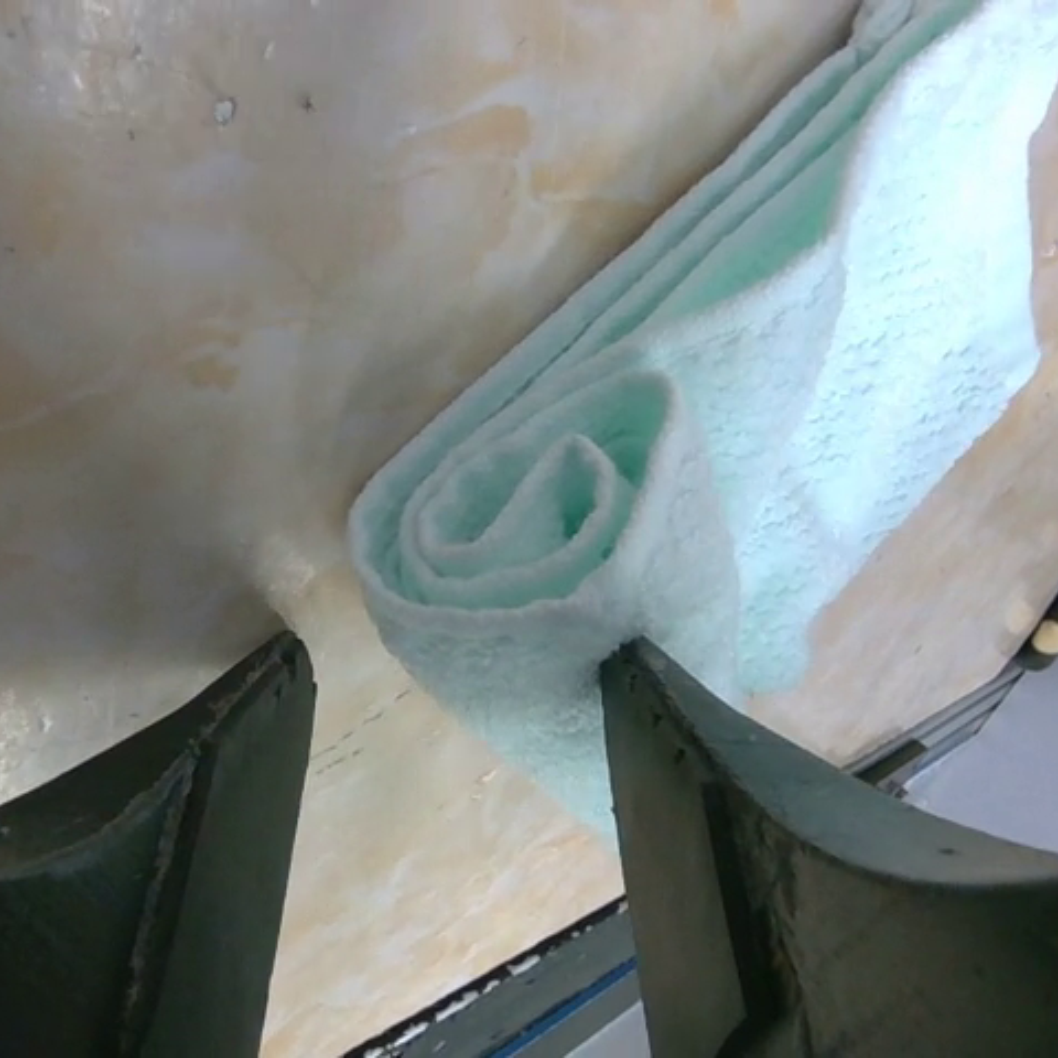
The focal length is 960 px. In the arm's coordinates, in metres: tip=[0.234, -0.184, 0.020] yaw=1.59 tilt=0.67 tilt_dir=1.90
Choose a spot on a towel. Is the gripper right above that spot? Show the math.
Towel: pixel (657, 486)
Going straight down, the gripper lands at: (449, 652)
Error right in the picture ≈ 0.021 m
Error up in the picture ≈ 0.035 m
Picture right, in the arm's axes = (cos(yaw), sin(yaw)) = (cos(1.59), sin(1.59)) = (-0.019, 1.000)
Picture up, in the arm's axes = (-sin(yaw), cos(yaw)) = (-1.000, -0.019)
Move = error right * picture right + error up * picture up = 0.021 * (-0.019, 1.000) + 0.035 * (-1.000, -0.019) = (-0.035, 0.020) m
Goal = tip + move = (0.234, -0.184) + (-0.035, 0.020) = (0.199, -0.164) m
Length of the move = sqrt((-0.035)^2 + 0.020^2) = 0.040 m
Lined up (within 0.02 m)? 0.040 >= 0.02, so no
